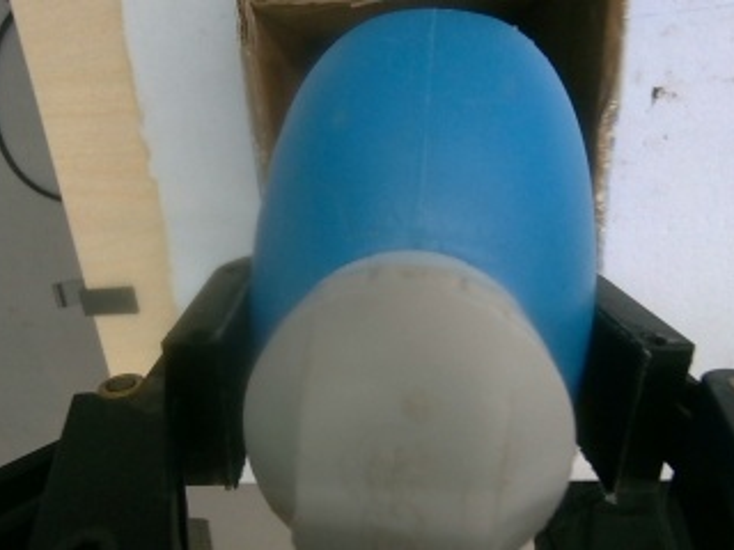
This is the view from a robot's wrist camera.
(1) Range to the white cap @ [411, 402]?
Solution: ~5.8 centimetres
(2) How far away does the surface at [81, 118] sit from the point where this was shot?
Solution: ~33.2 centimetres
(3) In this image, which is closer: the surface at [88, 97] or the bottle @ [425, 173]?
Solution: the bottle @ [425, 173]
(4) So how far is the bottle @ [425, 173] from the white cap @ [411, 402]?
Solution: ~3.3 centimetres
